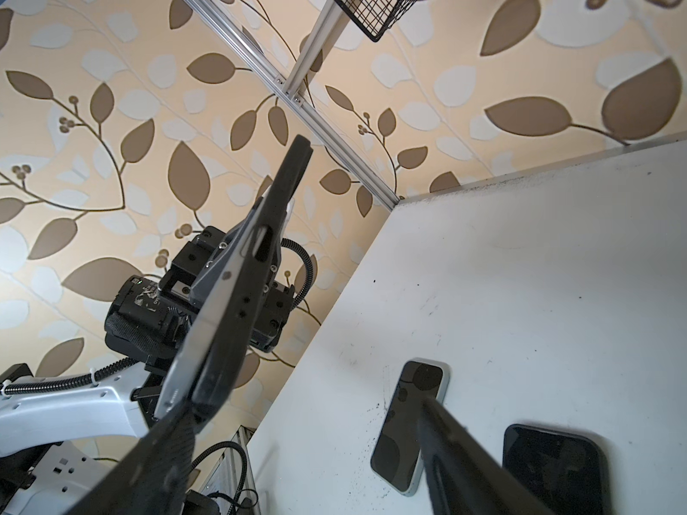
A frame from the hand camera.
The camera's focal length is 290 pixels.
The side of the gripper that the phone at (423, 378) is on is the right.
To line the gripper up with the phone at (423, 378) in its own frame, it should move 6.5 in to the right and 9.5 in down.
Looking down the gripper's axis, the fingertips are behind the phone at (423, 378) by 8.7 in.
